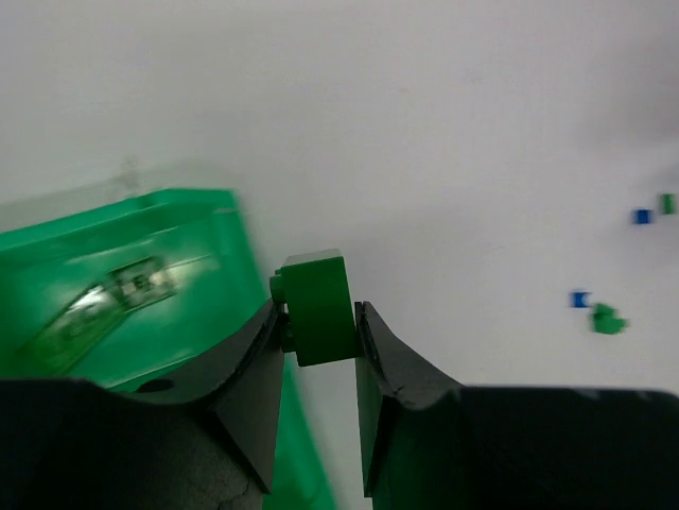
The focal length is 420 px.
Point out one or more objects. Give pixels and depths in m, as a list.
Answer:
- green lego [316, 309]: 0.129 m

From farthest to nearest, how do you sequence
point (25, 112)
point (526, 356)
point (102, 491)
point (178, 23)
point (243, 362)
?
1. point (526, 356)
2. point (178, 23)
3. point (25, 112)
4. point (243, 362)
5. point (102, 491)

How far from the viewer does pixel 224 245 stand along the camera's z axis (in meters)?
0.282

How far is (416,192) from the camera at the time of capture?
0.378 m

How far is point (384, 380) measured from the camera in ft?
0.253

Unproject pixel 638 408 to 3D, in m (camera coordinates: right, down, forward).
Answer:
(0.024, 0.012, 0.033)

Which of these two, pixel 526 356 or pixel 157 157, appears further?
pixel 526 356

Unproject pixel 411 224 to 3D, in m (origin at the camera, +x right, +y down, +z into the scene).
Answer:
(0.066, -0.030, 0.375)

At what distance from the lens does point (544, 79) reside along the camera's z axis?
0.429 m

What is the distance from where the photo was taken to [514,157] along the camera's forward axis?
0.413 m

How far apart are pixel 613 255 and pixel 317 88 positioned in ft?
1.182

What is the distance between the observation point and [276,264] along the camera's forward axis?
337 millimetres

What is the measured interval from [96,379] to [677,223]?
61.2cm

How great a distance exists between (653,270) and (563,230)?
13.4cm

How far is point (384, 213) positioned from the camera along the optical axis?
0.368 metres

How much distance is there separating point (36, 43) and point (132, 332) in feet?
0.711

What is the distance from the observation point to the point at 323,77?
35.6 centimetres

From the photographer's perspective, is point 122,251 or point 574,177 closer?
point 122,251
